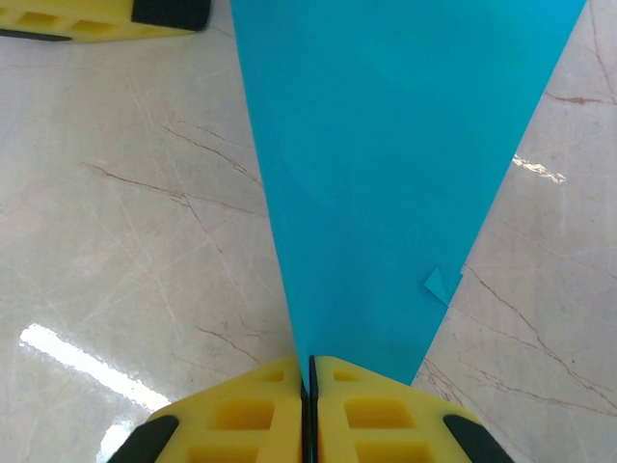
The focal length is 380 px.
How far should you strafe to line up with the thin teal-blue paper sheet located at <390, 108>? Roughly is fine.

Right 2 cm

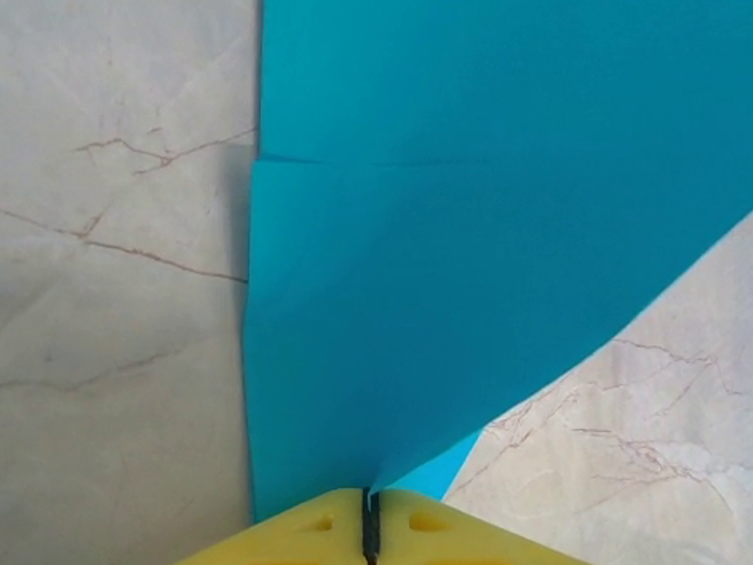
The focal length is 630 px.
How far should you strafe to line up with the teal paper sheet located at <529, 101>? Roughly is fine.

Right 3 cm

